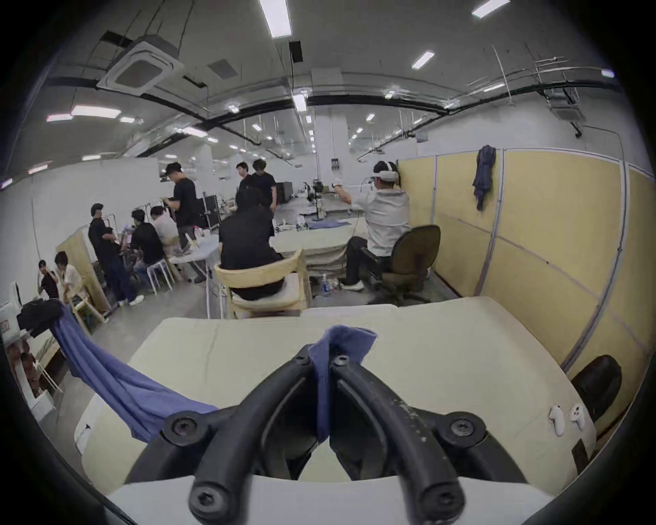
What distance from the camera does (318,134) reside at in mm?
5261

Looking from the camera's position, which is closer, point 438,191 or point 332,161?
point 438,191

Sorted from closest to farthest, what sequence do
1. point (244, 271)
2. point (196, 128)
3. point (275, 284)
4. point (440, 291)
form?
1. point (244, 271)
2. point (275, 284)
3. point (440, 291)
4. point (196, 128)

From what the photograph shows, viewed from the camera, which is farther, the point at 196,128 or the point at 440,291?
the point at 196,128

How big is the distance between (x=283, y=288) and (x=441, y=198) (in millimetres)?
1840

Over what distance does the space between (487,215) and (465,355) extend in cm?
119.1

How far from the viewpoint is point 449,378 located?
1.661 feet

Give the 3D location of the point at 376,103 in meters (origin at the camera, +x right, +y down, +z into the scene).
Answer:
(1.449, -4.789, 4.427)

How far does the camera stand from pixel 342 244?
184.4cm

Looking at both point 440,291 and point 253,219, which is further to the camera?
point 440,291

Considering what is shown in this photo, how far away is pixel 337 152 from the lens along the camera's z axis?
17.993ft

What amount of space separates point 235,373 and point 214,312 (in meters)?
1.32

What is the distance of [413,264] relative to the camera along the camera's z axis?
4.103 ft

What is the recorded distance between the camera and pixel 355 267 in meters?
1.83

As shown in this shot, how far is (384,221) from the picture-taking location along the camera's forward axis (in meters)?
1.30

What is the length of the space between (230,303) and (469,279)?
6.369 ft

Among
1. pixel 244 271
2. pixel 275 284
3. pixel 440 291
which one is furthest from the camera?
pixel 440 291

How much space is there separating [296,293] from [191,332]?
678mm

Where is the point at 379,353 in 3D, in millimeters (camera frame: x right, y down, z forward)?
(196, 343, 671)

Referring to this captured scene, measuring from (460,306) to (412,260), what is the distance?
46.9cm

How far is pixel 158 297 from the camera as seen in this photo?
6.629ft

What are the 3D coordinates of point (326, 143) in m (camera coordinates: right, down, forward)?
(-0.053, -3.771, 5.376)

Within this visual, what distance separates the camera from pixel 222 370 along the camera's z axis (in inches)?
24.07
